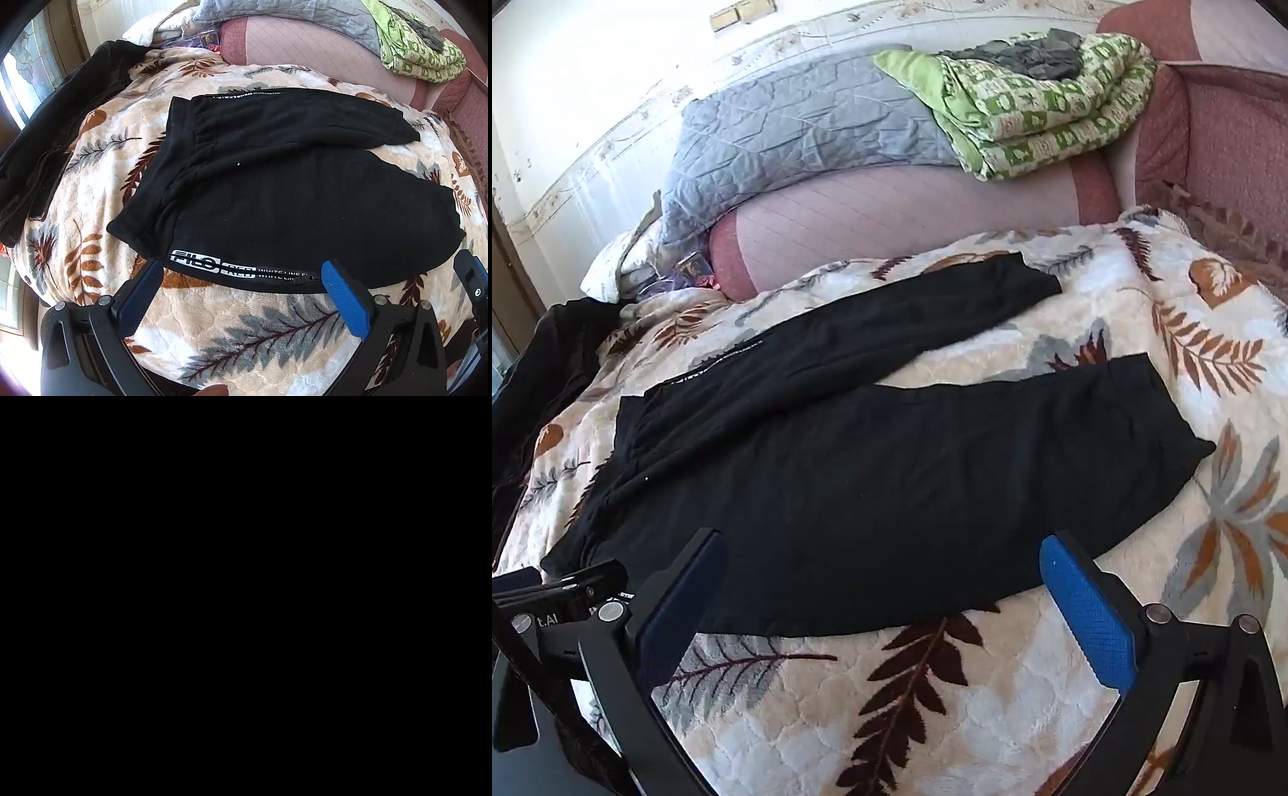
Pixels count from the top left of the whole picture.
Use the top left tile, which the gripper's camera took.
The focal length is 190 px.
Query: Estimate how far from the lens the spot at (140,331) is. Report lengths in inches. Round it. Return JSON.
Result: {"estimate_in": 5}
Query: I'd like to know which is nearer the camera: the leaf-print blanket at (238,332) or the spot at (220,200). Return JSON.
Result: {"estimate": "leaf-print blanket at (238,332)"}
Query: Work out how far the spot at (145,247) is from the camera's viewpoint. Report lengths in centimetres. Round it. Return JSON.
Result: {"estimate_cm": 15}
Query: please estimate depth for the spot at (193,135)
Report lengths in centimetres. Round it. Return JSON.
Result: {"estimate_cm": 22}
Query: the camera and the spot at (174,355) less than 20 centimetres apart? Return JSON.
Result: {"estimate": true}
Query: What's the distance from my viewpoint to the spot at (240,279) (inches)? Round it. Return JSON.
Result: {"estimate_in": 6}
